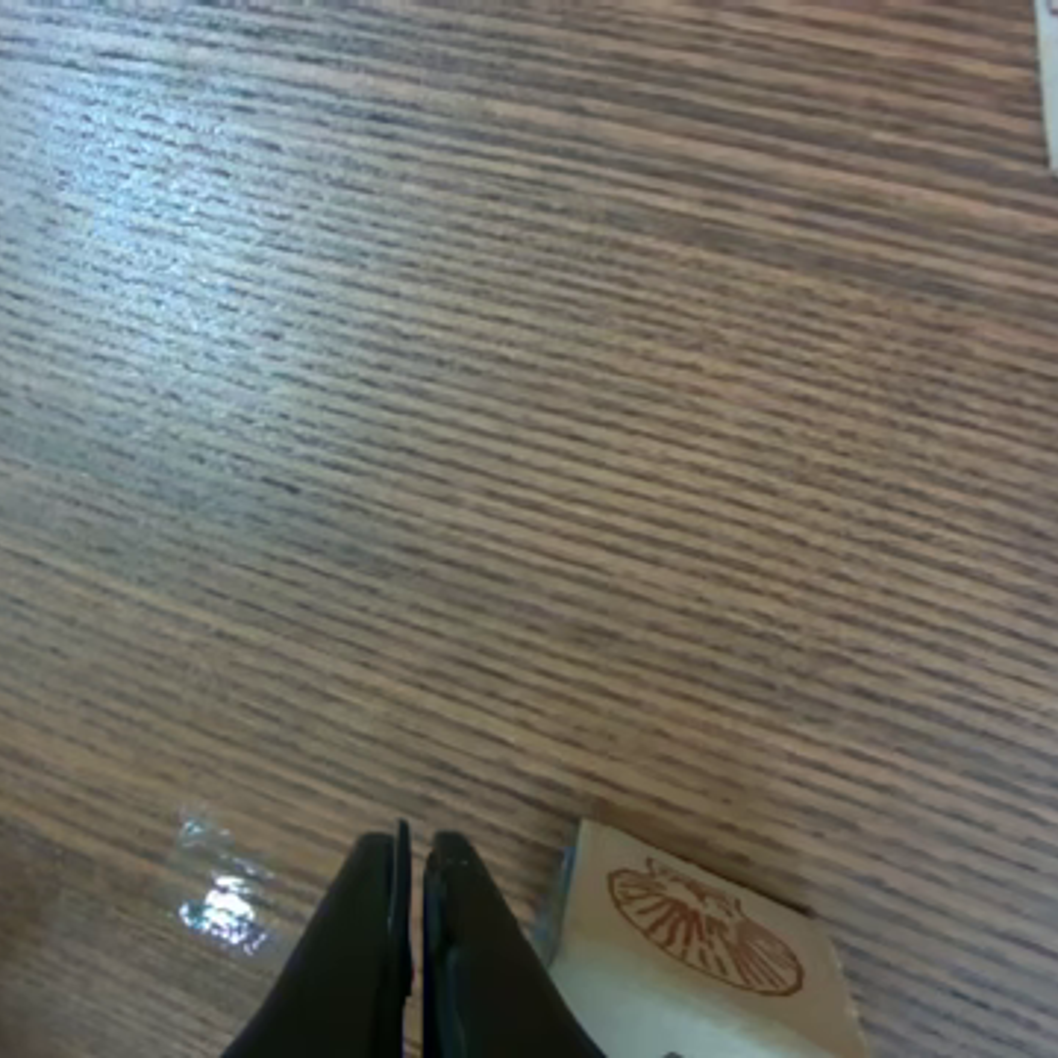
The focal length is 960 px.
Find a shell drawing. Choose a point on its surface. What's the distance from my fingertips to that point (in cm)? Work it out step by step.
Where the fingertips would meet: at (412, 876), depth ≈ 9.5 cm
Shell drawing: at (689, 915), depth ≈ 10.1 cm
Ahead = object depth − fingertip depth = 10.1 − 9.5 = 0.6 cm
Right of the fingertips ≈ 2.9 cm
Down from the fingertips ≈ 0.6 cm
Total distance = √(ahead² + right² + down²) = √(0.6² + 2.9² + 0.6²) = 3.0 cm
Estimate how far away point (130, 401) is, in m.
0.13
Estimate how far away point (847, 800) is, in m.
0.11
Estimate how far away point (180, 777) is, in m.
0.13
